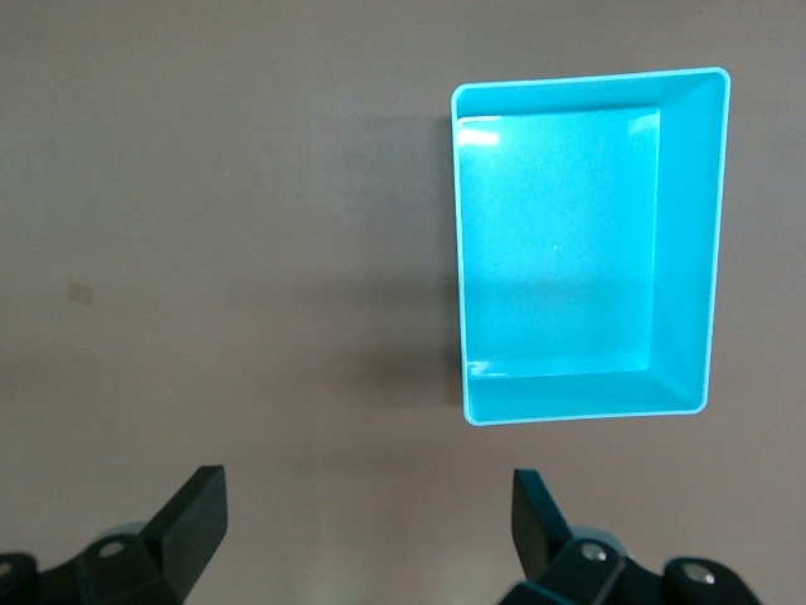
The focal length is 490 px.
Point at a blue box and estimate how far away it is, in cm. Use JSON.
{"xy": [588, 177], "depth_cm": 53.1}
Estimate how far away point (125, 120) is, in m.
0.529
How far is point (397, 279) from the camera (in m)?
0.558
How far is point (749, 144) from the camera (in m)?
0.521
